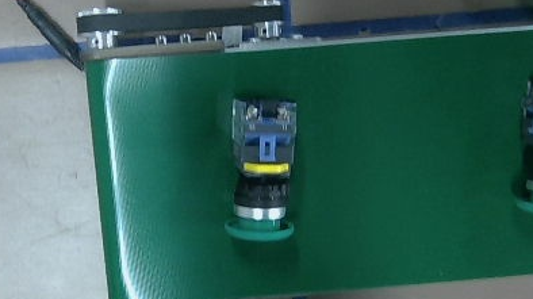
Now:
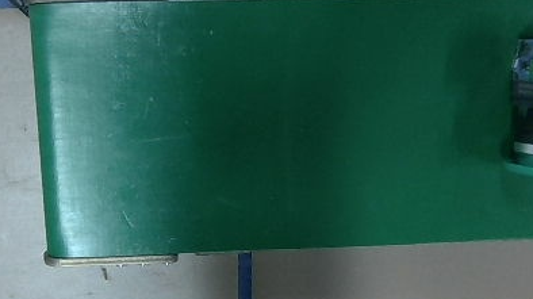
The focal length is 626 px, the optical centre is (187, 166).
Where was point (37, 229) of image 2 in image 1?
[90, 274]
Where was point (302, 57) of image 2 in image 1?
[358, 100]
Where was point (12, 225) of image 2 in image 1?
[66, 271]
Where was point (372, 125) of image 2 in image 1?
[430, 164]
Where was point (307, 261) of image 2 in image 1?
[361, 295]
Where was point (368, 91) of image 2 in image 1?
[425, 130]
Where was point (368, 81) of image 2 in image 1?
[425, 121]
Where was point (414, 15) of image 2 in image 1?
[469, 53]
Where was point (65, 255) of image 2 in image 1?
out of view
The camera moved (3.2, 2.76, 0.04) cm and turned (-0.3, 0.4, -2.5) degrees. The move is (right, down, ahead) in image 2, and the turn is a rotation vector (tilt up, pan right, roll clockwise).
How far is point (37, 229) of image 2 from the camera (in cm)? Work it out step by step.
Match in image 1: (90, 274)
Lens distortion: small
Corrected for the turn = (90, 274) rotated by (0.3, -0.4, 2.5) degrees = (81, 266)
Shift in x = 81 - 37 = 44 px
Pixels from centre = 81 - 187 = -106 px
Depth = (focal length × move right - pixels from centre × move ahead) / shift = (626 × 3.2 - (-106) × 0.04) / 44 = (2003.2 - (-4.24)) / 44 = 2007.44 / 44 = 45.6 cm
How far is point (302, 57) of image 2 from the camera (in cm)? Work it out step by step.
Match in image 1: (358, 100)
Lens distortion: small
Corrected for the turn = (358, 100) rotated by (0.3, -0.4, 2.5) degrees = (356, 104)
Shift in x = 356 - 302 = 54 px
Pixels from centre = 356 - 187 = 169 px
Depth = (focal length × move right - pixels from centre × move ahead) / shift = (626 × 3.2 - 169 × 0.04) / 54 = (2003.2 - 6.76) / 54 = 1996.44 / 54 = 37.0 cm
